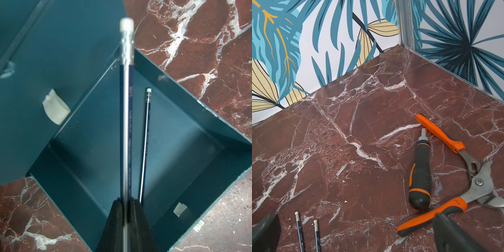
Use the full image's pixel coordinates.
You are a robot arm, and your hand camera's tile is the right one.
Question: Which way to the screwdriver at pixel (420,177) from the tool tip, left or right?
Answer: right

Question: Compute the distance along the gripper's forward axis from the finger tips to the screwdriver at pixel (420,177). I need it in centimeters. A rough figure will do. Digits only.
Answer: 14

